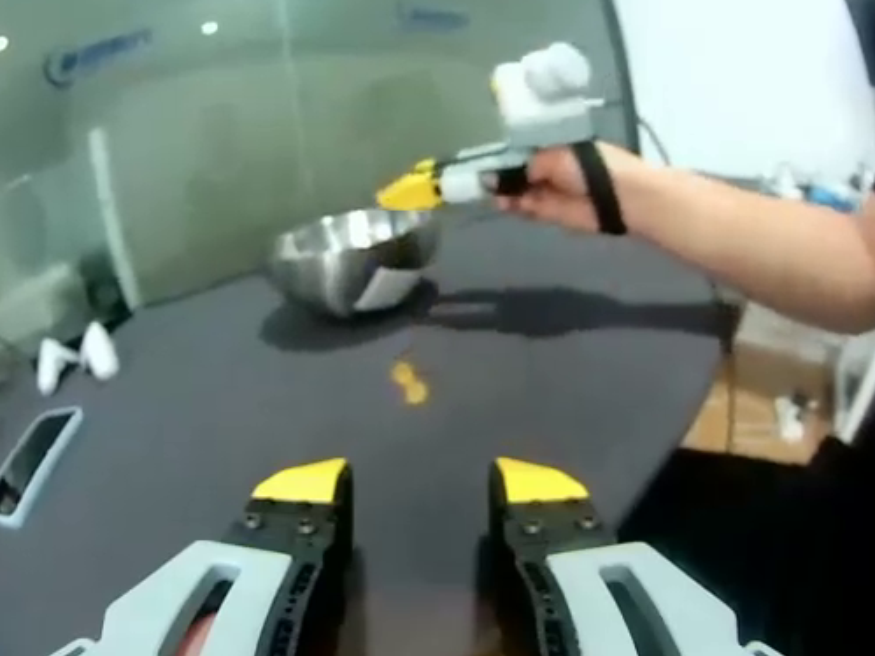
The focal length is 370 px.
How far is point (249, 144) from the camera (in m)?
0.654
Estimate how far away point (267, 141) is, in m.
0.673
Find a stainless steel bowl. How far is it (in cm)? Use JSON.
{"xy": [358, 262], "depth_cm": 30.7}
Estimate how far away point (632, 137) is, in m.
1.341
